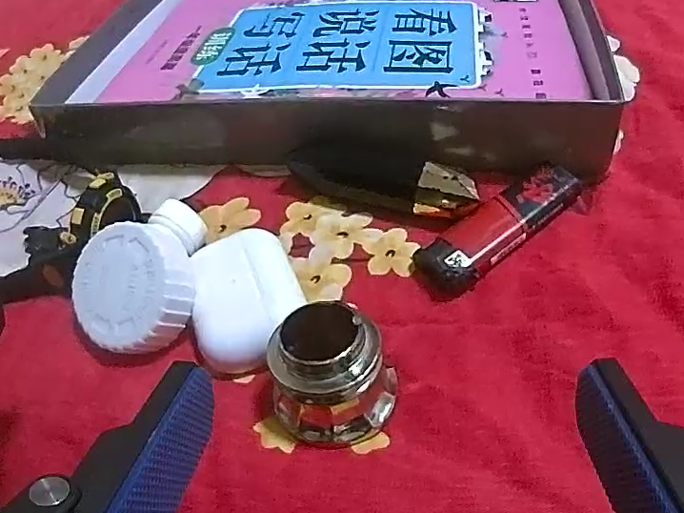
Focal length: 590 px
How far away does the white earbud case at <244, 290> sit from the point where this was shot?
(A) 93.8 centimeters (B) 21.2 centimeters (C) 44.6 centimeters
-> (B)
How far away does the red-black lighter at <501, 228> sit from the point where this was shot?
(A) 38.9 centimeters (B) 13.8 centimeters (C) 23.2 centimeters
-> (C)
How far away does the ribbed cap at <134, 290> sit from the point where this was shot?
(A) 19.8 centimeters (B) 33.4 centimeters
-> (A)
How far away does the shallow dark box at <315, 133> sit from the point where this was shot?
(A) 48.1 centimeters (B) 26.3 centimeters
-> (B)
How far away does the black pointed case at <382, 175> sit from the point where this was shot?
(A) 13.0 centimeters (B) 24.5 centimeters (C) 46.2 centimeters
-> (B)
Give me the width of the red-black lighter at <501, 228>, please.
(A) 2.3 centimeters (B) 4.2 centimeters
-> (A)
